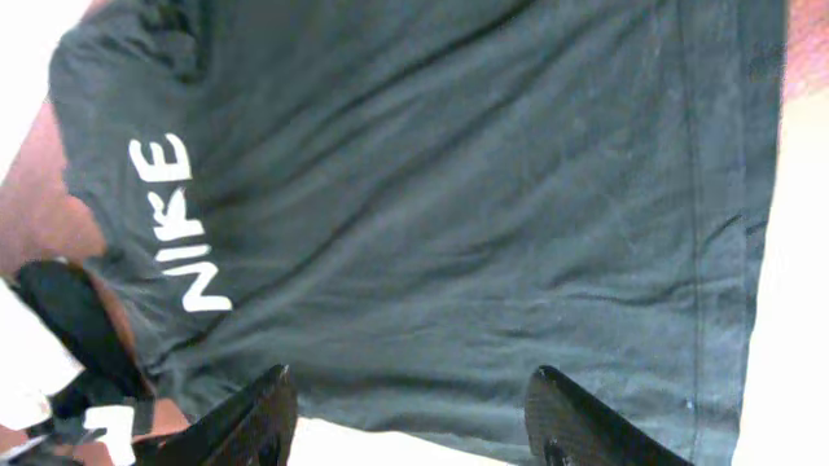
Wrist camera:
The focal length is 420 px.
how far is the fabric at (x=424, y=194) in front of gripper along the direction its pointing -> around 24.6 cm
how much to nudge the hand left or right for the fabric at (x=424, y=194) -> 0.9 cm right
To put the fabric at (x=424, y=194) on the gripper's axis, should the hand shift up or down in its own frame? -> down
